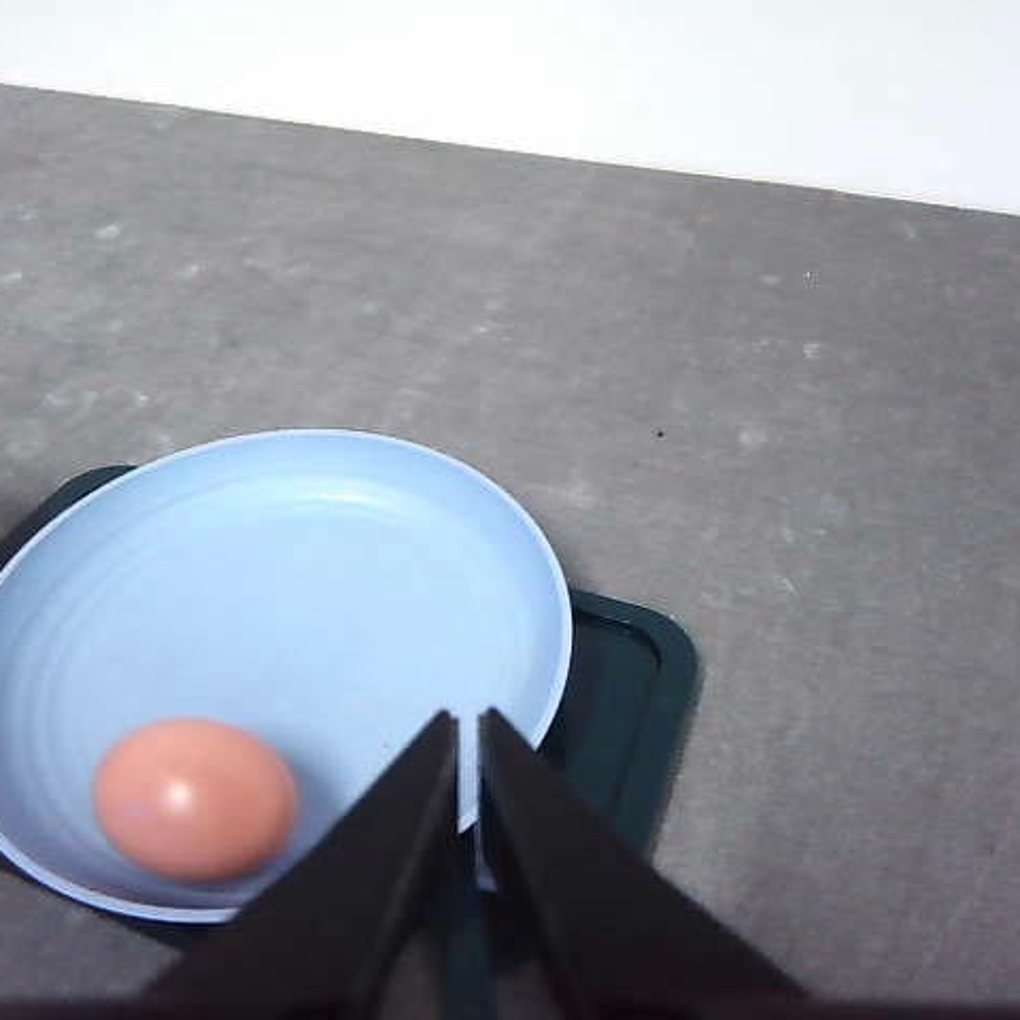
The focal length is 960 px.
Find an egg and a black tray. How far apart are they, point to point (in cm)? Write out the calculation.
Egg: at (194, 797), depth ~ 25.5 cm
Black tray: at (613, 742), depth ~ 31.1 cm
Gap across the image ~ 12.0 cm
Depth gap = 31.1 - 25.5 = 5.6 cm
Straight-line distance = sqrt(gap across the image**2 + depth gap**2) = sqrt(12.0**2 + 5.6**2) = 13.2 cm
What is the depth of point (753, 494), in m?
0.407
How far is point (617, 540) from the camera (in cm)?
38.7
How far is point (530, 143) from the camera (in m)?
0.671
